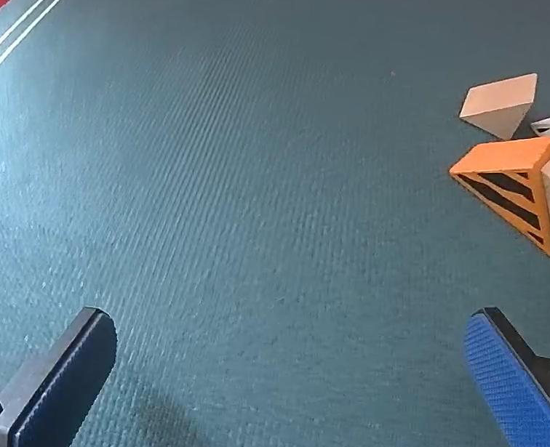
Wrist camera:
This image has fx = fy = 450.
Input: Are the camera and the spot at (x=40, y=60) separated by more than 5.2 inches?
Output: Yes.
Input: I need to know which of the spot at (x=313, y=439) and the spot at (x=345, y=174) is farther from the camera.
Output: spot at (x=345, y=174)
Input: Which has the lower depth value, the spot at (x=164, y=317) or the spot at (x=84, y=116)?
Output: spot at (x=164, y=317)
Input: In this picture, how far from the camera is the spot at (x=156, y=43) in inches?
Output: 8.9
